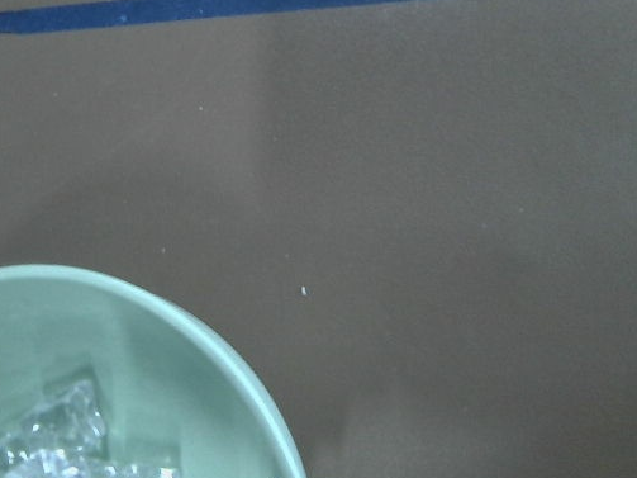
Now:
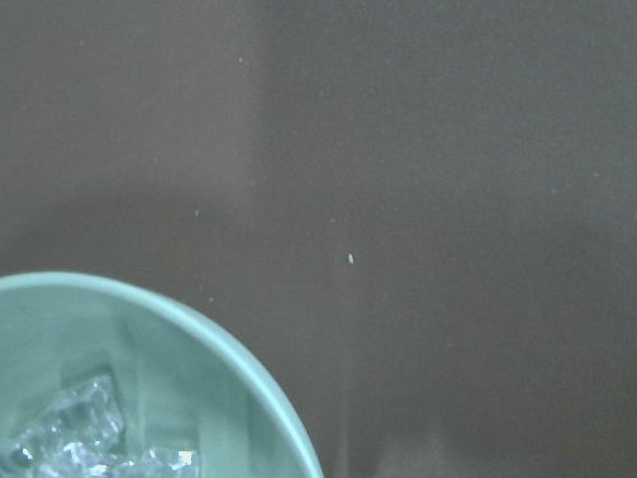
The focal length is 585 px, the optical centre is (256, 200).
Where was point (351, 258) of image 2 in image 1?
[304, 290]
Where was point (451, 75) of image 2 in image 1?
[390, 121]
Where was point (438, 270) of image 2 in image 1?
[383, 300]
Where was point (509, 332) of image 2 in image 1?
[448, 356]
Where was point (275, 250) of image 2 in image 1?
[235, 283]
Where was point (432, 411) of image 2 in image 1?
[380, 431]
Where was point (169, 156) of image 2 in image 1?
[137, 198]
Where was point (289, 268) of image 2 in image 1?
[248, 300]
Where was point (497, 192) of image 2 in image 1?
[433, 227]
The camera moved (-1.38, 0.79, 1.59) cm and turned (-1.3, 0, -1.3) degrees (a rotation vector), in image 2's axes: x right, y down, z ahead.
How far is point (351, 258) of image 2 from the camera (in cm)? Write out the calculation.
In image 1: (304, 290)
Lens distortion: small
With the camera's turn undone = (304, 290) rotated by (1.3, 0, 1.3) degrees = (302, 278)
Disparity in x = 302 − 351 = -49 px
Pixels from centre = 302 − 256 = 46 px
Depth = (focal length × move right − pixels from centre × move ahead) ÷ disparity = (585 × (-1.38) − 46 × 1.59) ÷ (-49) = (-807.3 − 73.14) ÷ (-49) = -880.44 ÷ (-49) = 18.0 cm
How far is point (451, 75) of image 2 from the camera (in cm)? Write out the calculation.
In image 1: (390, 121)
Lens distortion: small
With the camera's turn undone = (390, 121) rotated by (1.3, 0, 1.3) degrees = (392, 111)
Disparity in x = 392 − 451 = -59 px
Pixels from centre = 392 − 256 = 136 px
Depth = (focal length × move right − pixels from centre × move ahead) ÷ disparity = (585 × (-1.38) − 136 × 1.59) ÷ (-59) = (-807.3 − 216.24) ÷ (-59) = -1023.54 ÷ (-59) = 17.3 cm
